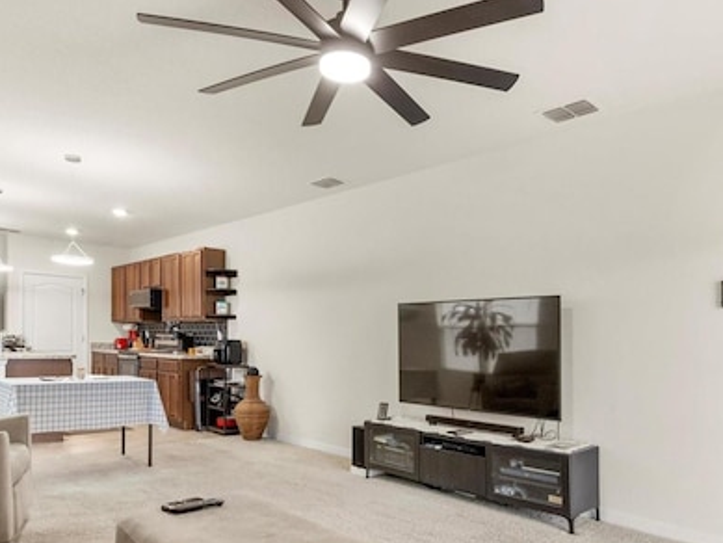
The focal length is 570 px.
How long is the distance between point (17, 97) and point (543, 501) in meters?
4.12

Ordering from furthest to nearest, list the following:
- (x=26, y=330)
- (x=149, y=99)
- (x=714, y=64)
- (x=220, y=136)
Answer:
(x=26, y=330) → (x=220, y=136) → (x=149, y=99) → (x=714, y=64)

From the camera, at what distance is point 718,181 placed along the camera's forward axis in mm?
3326

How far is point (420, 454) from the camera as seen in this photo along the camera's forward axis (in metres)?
4.30

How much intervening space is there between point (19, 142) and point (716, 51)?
463cm

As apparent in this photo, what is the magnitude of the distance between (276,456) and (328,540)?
12.4ft

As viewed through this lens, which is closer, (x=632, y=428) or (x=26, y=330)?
(x=632, y=428)

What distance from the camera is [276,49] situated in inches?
119

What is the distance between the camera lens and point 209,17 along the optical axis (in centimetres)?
280

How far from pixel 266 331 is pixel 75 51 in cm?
418

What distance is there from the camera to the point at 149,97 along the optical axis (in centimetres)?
365

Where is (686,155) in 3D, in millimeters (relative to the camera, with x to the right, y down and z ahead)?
(1967, -691, 3467)

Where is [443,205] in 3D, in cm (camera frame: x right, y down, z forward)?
(70, -54, 489)

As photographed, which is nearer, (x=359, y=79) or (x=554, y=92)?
(x=359, y=79)

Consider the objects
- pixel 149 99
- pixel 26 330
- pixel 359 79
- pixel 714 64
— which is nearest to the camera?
pixel 359 79

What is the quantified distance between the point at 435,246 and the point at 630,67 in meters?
2.16

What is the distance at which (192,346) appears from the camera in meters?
8.24

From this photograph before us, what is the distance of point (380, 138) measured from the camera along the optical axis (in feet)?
14.1

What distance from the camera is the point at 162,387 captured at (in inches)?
298

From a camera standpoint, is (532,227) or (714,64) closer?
(714,64)

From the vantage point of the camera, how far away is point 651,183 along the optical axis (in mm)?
3612

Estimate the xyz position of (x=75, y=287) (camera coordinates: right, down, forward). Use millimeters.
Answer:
(-4540, 284, 9294)

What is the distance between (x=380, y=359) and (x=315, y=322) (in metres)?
1.07
